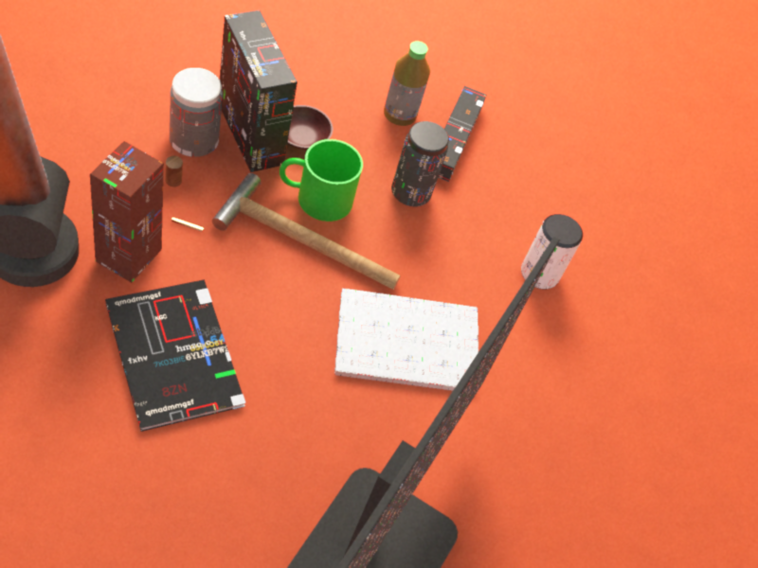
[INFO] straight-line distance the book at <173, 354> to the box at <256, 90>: 0.42m
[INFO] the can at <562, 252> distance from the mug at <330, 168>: 0.41m
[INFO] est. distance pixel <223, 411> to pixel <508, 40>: 0.98m
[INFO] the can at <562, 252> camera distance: 1.64m
